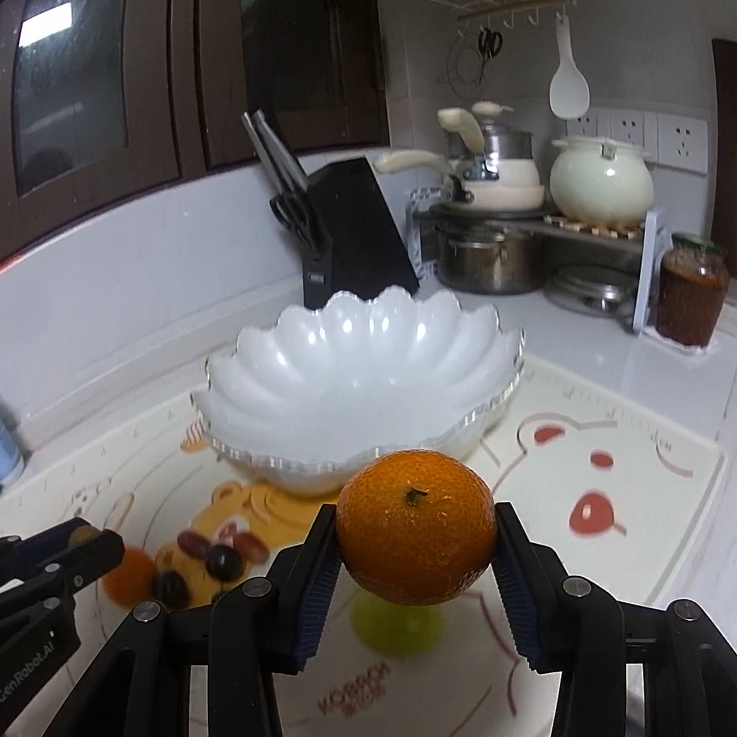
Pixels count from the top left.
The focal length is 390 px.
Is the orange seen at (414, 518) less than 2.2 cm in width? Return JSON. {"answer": false}
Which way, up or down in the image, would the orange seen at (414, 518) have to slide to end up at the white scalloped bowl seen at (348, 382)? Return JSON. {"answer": "up"}
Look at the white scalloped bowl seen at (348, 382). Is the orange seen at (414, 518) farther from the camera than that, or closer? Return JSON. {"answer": "closer"}
